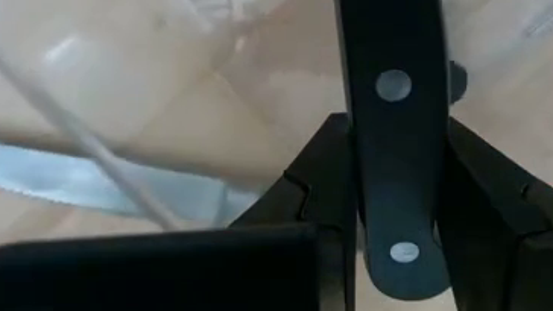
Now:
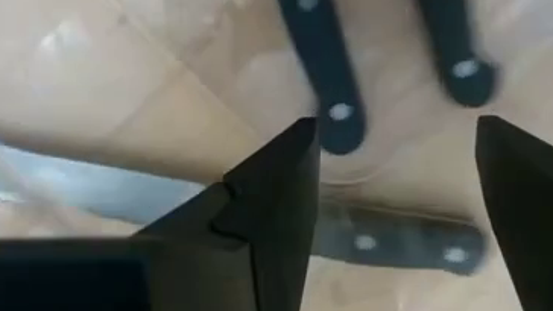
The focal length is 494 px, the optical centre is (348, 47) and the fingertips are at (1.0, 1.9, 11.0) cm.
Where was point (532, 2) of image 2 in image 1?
[517, 25]
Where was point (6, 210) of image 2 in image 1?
[38, 205]
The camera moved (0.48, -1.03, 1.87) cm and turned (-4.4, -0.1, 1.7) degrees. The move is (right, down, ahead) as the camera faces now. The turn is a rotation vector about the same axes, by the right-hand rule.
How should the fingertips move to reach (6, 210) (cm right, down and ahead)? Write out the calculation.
Match in image 1: (38, 205)
Lens distortion: small
With the camera's turn undone = (38, 205) rotated by (4.4, 0.1, -1.7) degrees = (50, 173)
Disparity in x = 50 − 6 = 44 px
Pixels from centre = 50 − 348 = -298 px
Depth = (focal length × move right − pixels from centre × move ahead) / disparity = (494 × 0.48 − (-298) × 1.87) / 44 = (237.12 − (-557.26)) / 44 = 794.38 / 44 = 18.1 cm
Right of the camera ≈ -12.7 cm
Down from the camera ≈ 6.0 cm
From the fingertips = (right, down, depth) − fingertips = (-12.7, 6.0, 18.1) − (1.0, 1.9, 11.0) = (-13.7, 4.1, 7.1) cm
Between the fingers? no
